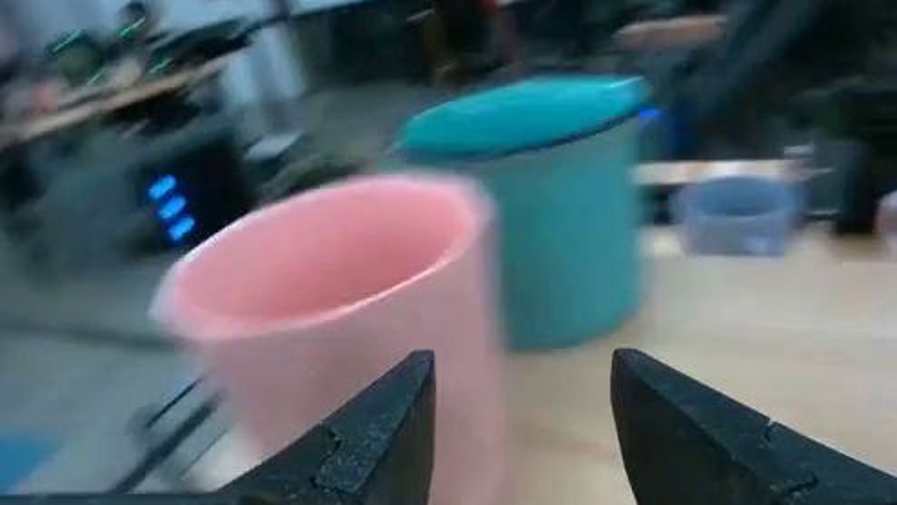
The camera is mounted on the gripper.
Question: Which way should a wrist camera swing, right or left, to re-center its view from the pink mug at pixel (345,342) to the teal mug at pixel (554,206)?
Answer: right

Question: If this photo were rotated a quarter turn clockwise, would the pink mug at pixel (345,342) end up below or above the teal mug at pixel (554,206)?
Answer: above

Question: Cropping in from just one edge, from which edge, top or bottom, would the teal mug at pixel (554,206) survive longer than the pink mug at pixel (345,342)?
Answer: bottom

